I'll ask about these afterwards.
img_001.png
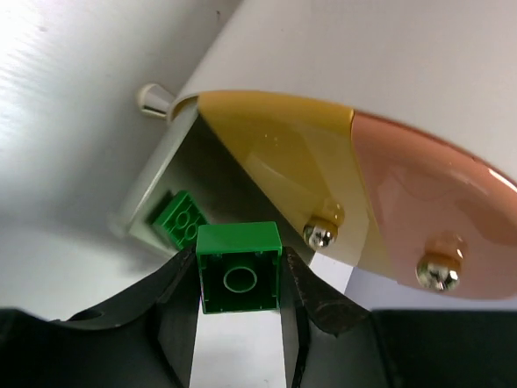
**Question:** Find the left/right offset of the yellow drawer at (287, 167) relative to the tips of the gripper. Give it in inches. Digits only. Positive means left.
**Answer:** -0.9

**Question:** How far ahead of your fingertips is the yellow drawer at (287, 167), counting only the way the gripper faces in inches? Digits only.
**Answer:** 1.9

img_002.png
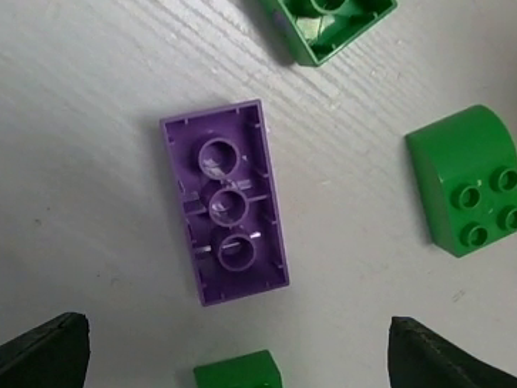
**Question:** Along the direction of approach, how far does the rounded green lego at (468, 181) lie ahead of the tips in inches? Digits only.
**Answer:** 2.8

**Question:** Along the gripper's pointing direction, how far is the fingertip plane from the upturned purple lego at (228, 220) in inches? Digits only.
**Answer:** 1.8

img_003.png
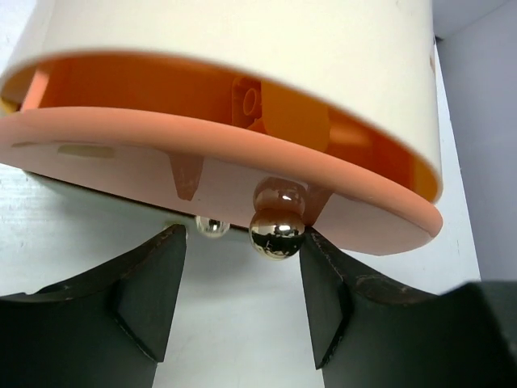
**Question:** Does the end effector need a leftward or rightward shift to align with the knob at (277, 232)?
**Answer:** right

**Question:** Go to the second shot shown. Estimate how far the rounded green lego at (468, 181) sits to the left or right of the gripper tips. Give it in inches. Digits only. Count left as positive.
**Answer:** -3.2

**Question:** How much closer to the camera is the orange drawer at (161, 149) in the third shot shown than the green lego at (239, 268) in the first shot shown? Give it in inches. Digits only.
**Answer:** 1.5

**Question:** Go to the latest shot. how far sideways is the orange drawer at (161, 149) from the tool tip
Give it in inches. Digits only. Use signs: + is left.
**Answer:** 0.8

